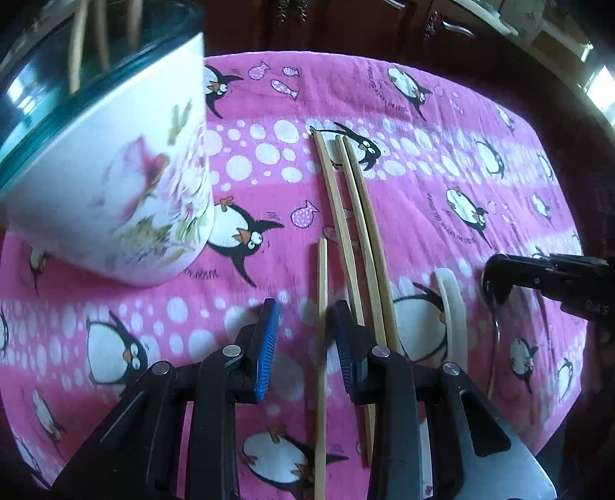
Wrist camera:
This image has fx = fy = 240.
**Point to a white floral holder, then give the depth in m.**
[114, 192], 0.05 m

